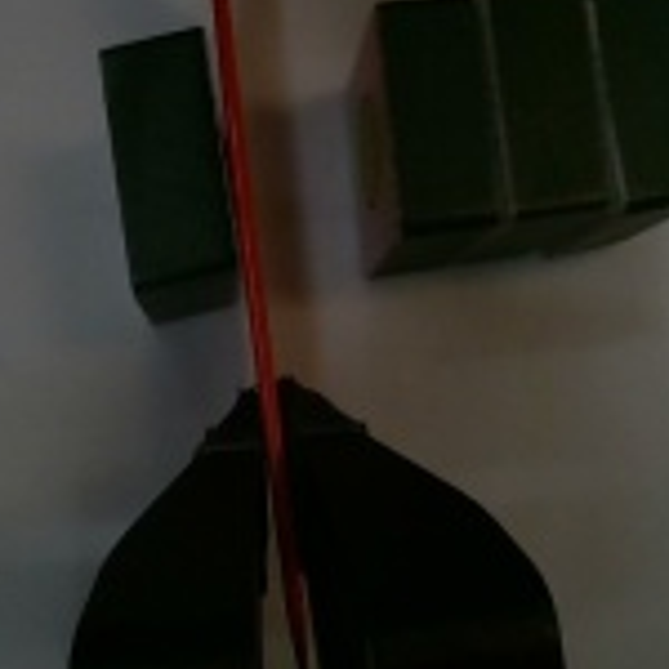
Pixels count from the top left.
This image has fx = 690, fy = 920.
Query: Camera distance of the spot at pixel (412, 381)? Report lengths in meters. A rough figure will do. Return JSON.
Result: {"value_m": 0.16}
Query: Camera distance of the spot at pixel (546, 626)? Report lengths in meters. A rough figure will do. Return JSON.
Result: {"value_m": 0.08}
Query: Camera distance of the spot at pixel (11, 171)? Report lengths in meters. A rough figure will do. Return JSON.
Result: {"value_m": 0.15}
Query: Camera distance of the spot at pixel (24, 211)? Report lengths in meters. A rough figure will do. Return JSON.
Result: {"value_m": 0.15}
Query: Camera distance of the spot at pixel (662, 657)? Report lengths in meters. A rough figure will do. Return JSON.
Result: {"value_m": 0.16}
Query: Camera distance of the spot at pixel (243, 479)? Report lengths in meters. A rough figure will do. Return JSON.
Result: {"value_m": 0.10}
